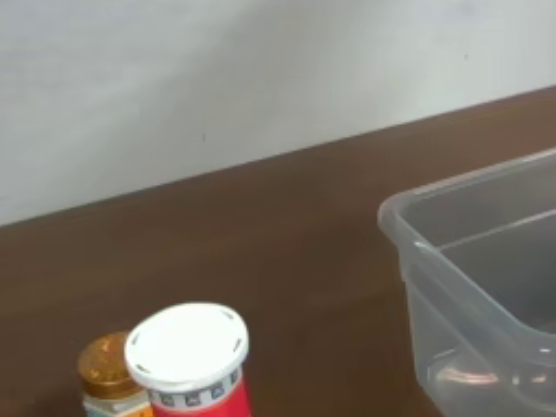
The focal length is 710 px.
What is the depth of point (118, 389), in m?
0.331
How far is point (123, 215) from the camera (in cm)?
59.7
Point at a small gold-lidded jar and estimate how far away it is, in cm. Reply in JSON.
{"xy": [116, 400], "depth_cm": 33.2}
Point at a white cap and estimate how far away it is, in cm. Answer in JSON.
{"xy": [188, 343], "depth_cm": 18.4}
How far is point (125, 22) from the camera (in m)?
0.572
